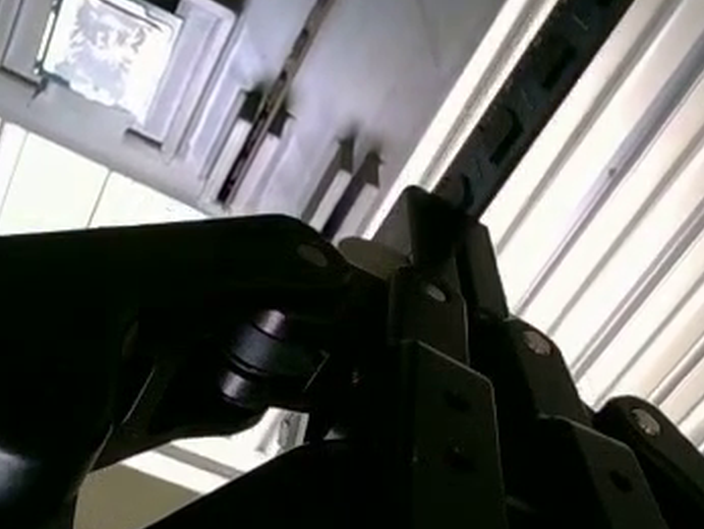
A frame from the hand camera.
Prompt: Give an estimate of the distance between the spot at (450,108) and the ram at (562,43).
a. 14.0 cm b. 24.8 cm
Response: a

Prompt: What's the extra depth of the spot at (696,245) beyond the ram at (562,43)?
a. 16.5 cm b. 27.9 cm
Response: a

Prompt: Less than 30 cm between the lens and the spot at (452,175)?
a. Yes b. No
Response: a

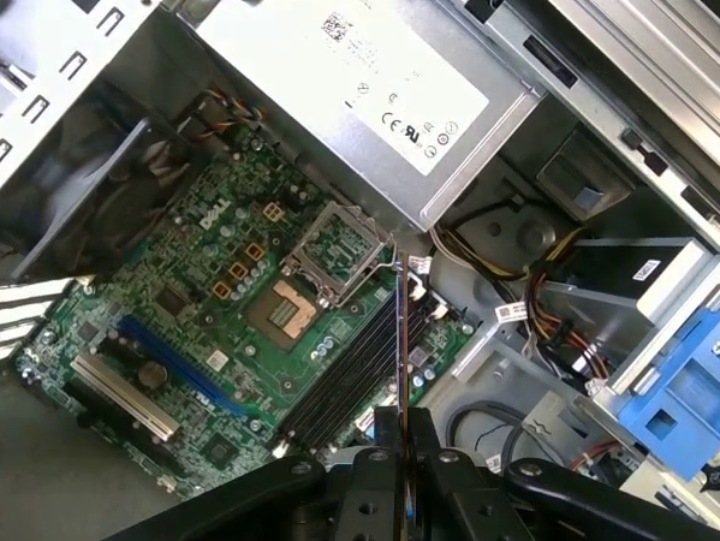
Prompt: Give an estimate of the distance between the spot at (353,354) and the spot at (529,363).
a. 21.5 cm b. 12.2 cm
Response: b

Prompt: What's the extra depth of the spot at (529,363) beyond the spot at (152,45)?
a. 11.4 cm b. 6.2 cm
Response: a

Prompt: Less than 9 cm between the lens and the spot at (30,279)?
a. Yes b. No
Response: b

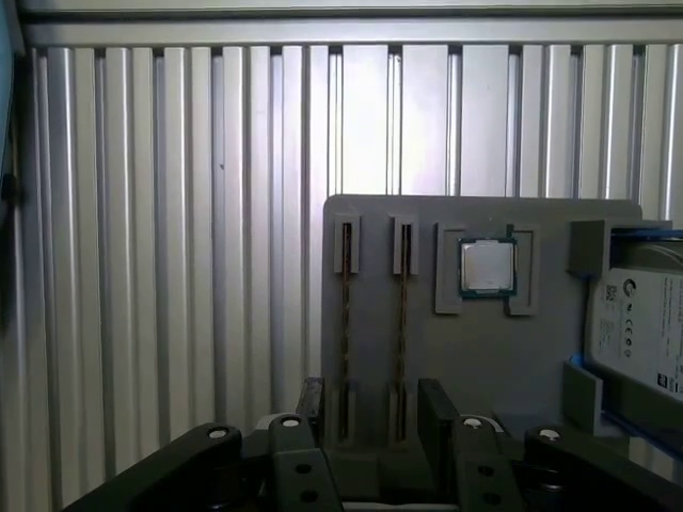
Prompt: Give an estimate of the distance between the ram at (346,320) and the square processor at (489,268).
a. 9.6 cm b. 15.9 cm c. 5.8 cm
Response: a

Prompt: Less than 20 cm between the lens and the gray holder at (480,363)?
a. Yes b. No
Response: b

